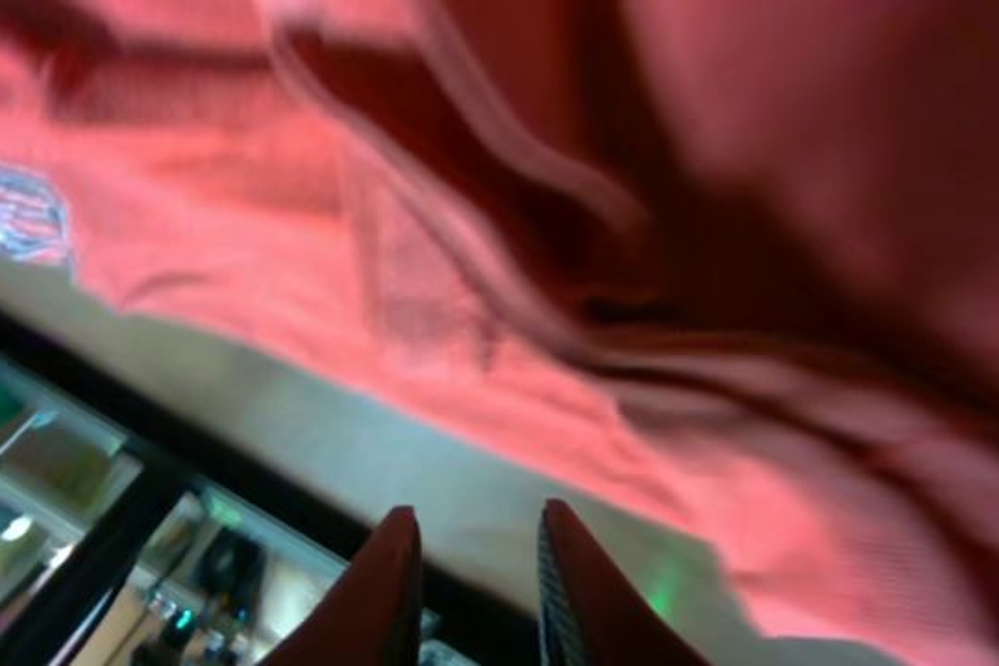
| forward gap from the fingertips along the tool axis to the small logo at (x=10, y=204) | 8 cm. |
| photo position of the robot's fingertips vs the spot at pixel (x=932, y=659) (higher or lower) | Higher. |
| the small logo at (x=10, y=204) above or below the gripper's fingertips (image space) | Above. |
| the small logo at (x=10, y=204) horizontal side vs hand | Left. |
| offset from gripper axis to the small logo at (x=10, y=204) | 12 cm left and 4 cm up. |
